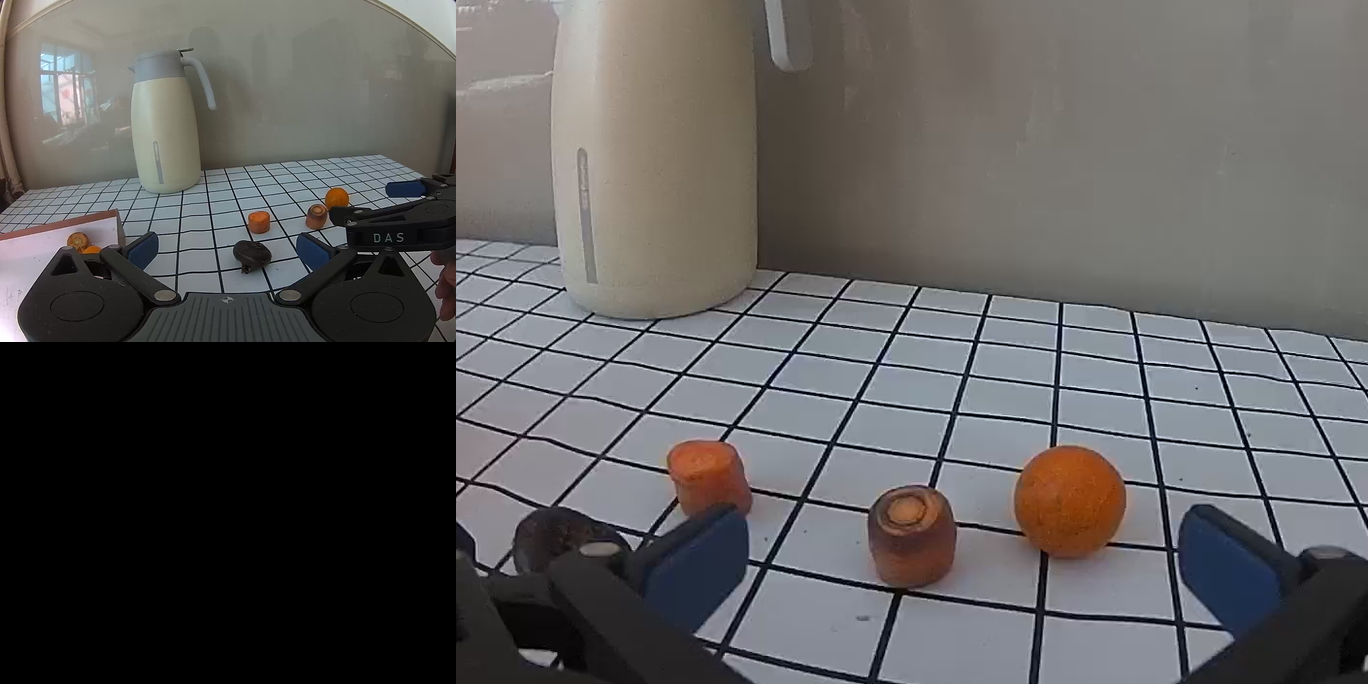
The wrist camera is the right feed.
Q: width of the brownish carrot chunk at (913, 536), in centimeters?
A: Approx. 2.9 cm
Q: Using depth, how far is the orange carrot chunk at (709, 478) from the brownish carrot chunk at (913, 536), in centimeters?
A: Approx. 7.9 cm
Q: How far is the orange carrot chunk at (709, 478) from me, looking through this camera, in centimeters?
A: Approx. 24.4 cm
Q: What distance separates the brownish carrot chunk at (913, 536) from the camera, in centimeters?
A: Approx. 22.2 cm
